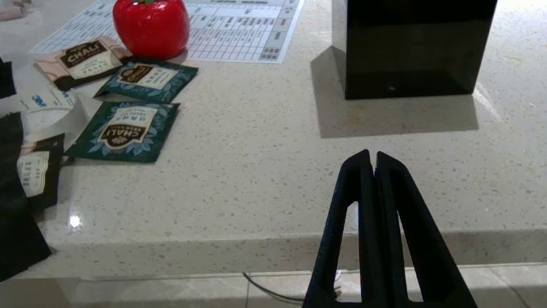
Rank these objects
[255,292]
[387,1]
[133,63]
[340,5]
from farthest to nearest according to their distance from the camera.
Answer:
[255,292]
[133,63]
[340,5]
[387,1]

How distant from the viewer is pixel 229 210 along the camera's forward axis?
340mm

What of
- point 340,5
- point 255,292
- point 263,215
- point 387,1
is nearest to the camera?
point 263,215

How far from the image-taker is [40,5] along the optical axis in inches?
27.36

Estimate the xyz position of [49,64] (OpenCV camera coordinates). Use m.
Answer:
(-0.248, -0.099, 0.527)

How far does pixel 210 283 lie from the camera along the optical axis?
1293 mm

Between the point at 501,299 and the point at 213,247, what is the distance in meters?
1.062

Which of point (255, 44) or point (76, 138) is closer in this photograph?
point (76, 138)

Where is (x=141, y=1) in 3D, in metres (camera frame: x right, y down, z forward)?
(-0.140, -0.164, 0.500)

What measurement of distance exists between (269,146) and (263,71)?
13.5 centimetres

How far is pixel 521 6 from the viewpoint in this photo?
58.3cm

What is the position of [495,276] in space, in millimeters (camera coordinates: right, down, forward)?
(638, 351, 1127)

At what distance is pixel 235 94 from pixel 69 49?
0.221 meters

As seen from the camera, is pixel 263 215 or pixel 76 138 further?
pixel 76 138

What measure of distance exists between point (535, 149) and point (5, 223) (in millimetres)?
434

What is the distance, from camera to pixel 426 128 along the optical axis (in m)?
0.395

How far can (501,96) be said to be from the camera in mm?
424

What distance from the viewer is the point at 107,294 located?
1324mm

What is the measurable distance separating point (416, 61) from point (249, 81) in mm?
181

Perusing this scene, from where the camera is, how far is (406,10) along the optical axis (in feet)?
1.263

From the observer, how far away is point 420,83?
0.429 meters

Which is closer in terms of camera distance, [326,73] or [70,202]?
[70,202]
